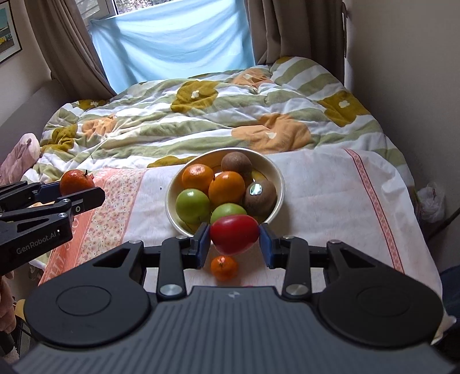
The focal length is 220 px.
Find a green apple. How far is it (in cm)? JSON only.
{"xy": [192, 203], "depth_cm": 31.7}
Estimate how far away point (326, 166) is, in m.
0.391
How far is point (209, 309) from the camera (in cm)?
5.0
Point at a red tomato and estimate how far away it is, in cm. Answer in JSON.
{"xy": [233, 234], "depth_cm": 13.1}
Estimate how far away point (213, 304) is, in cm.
5.1
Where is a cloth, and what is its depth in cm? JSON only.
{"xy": [178, 38], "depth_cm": 125.8}
